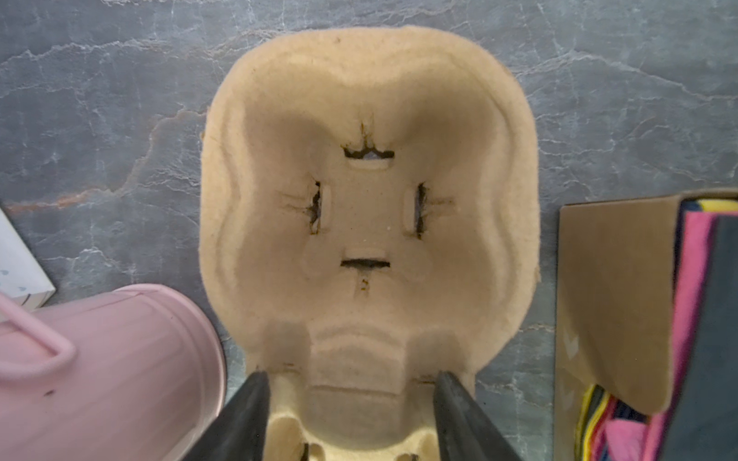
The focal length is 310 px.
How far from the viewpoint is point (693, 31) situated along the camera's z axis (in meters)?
0.152

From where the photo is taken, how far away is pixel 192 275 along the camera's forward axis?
0.161 m

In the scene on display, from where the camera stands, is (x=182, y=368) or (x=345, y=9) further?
(x=345, y=9)

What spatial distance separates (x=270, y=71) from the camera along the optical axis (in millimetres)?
87

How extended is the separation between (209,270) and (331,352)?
0.043 meters

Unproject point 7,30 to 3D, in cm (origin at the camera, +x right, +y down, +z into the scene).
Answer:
(-22.0, -11.3, 16.6)

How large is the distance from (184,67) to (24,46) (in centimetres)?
10.5

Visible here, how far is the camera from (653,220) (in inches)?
3.88

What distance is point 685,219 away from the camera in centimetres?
9.0

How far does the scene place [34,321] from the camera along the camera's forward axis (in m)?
0.092

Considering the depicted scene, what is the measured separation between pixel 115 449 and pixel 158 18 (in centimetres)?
19.3

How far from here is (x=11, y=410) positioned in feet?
0.250

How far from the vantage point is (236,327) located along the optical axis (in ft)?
0.302

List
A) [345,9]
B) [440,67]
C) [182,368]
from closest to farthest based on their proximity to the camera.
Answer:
[440,67], [182,368], [345,9]

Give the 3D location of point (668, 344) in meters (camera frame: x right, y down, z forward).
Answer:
(0.084, 0.030, 0.094)

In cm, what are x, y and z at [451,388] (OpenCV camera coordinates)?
(2.2, 4.0, 8.9)

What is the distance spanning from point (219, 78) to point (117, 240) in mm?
102

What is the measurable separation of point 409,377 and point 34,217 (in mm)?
224

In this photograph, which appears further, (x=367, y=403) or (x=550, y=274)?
(x=550, y=274)

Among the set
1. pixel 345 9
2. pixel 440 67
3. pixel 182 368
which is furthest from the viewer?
pixel 345 9

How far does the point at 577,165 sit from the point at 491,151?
0.091 metres

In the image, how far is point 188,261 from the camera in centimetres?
16.1

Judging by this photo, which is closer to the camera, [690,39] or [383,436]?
[383,436]
